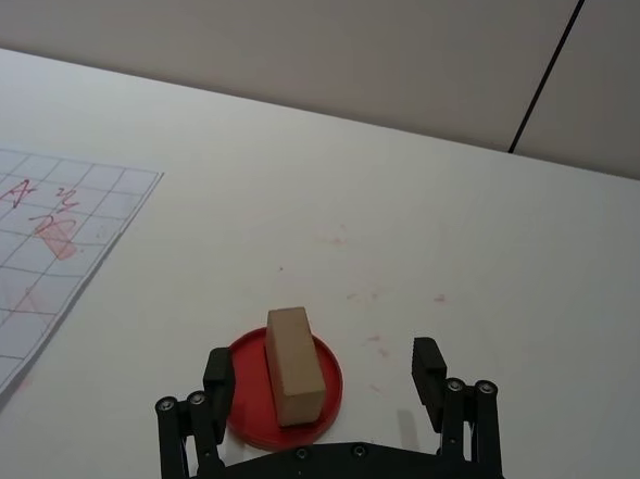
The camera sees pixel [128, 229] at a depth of 287 mm.
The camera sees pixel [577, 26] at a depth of 359 mm.
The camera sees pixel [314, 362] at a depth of 191 mm.
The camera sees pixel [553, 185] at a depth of 402 mm.
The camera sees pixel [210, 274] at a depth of 268 mm.
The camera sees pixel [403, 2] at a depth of 369 mm.
